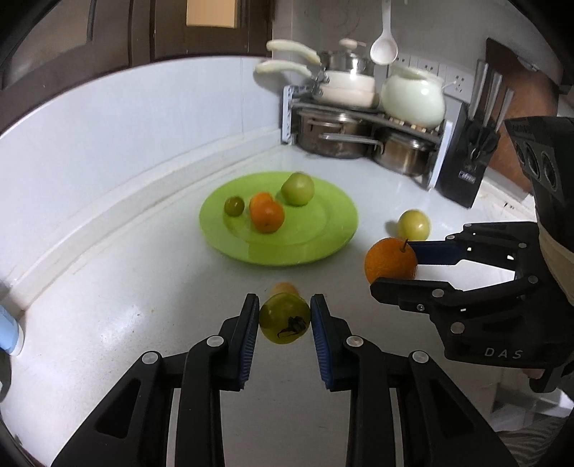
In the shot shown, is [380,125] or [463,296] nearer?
[463,296]

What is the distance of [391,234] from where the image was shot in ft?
0.975

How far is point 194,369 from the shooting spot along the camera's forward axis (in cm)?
6.1

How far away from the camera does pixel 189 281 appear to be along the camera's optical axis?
22.8 cm

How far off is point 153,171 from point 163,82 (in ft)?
0.527

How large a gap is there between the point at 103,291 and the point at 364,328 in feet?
1.006

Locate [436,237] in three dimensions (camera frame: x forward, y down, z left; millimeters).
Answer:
(296, -10, -246)

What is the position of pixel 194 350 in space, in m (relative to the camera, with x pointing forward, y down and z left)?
(0.071, 0.040, 0.033)

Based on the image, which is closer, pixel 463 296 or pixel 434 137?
pixel 463 296

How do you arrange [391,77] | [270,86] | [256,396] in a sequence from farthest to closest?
[270,86]
[391,77]
[256,396]

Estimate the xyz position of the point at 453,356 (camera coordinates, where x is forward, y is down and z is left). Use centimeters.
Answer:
(6.6, 4.9, -7.4)

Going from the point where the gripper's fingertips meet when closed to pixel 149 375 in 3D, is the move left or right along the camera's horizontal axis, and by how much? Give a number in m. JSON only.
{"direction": "left", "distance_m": 0.046}

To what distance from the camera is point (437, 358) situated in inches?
6.29

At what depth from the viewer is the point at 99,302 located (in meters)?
0.193

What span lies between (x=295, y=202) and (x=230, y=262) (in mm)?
132

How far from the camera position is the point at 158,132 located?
0.975ft

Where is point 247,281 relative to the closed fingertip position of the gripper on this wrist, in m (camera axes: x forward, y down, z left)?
(0.103, 0.005, 0.040)

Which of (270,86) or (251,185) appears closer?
(251,185)

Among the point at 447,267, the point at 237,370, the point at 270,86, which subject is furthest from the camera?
the point at 270,86

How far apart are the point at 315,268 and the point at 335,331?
0.529 feet

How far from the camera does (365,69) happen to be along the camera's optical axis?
14.83 inches

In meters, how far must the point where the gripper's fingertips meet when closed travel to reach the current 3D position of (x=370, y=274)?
0.062

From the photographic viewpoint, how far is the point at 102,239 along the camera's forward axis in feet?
0.893

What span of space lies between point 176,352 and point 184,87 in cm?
40.3

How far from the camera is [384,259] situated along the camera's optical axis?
0.438 feet

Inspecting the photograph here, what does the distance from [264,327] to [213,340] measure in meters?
0.038

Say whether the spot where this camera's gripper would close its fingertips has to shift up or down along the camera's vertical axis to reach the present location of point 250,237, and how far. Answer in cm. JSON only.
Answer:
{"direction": "up", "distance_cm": 4.3}
